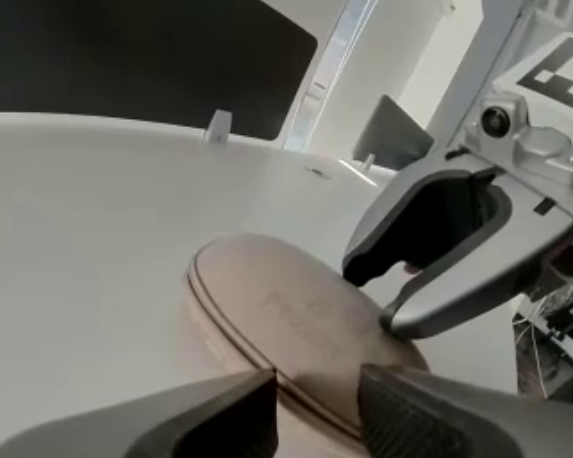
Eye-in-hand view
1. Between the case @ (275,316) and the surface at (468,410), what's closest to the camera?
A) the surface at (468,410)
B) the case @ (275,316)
A
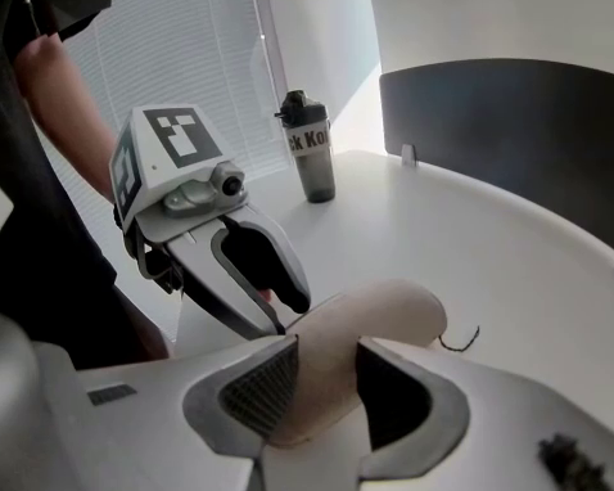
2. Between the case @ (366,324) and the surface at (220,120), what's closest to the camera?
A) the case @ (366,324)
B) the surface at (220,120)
A
